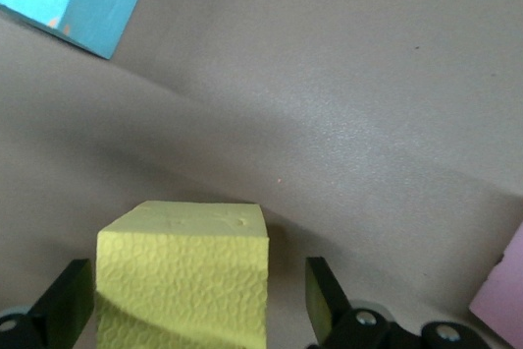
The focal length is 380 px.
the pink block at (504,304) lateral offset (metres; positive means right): +0.127
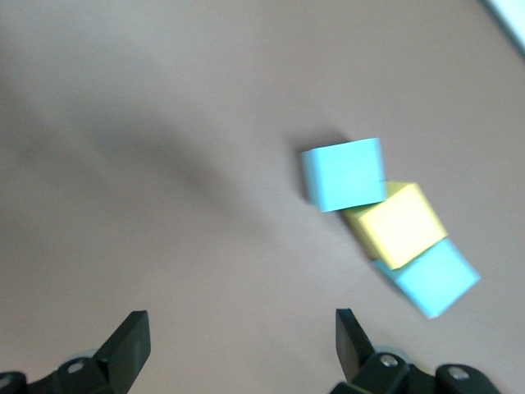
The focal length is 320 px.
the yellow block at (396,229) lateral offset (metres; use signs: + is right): +0.140
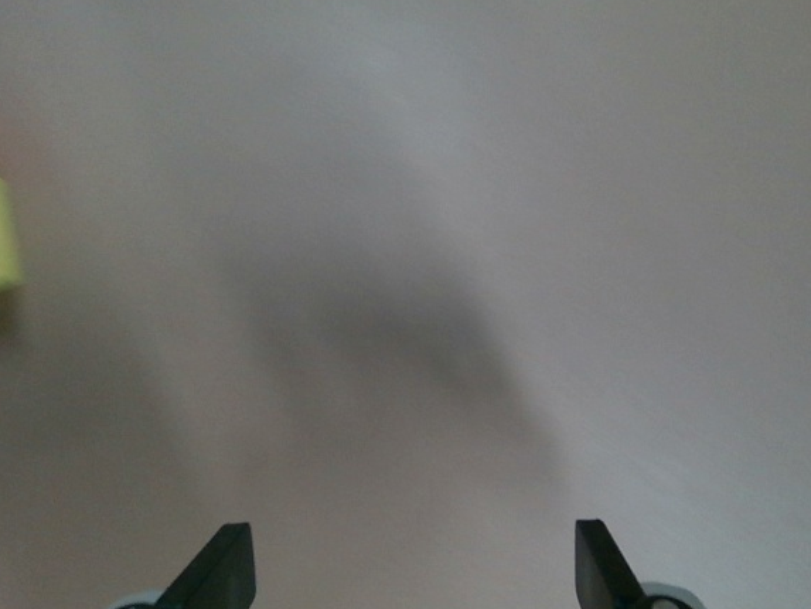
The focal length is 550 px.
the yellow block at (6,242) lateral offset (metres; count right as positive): -0.244
